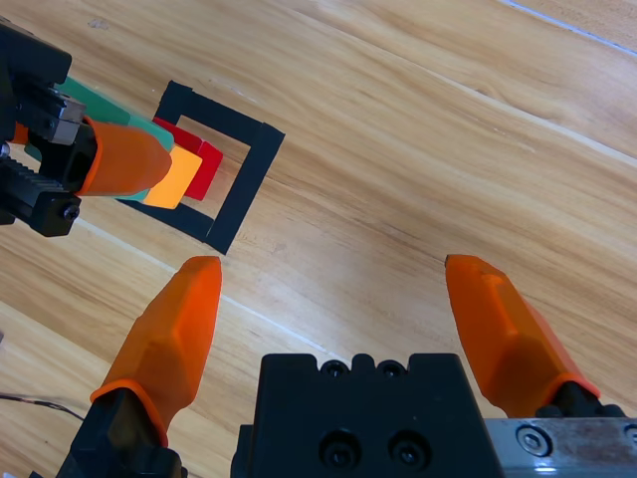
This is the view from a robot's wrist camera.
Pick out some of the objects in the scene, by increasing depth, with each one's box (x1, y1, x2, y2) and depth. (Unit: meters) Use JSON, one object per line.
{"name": "red block", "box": [153, 118, 223, 200], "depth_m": 0.280}
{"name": "black square tape outline", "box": [119, 81, 285, 254], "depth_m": 0.296}

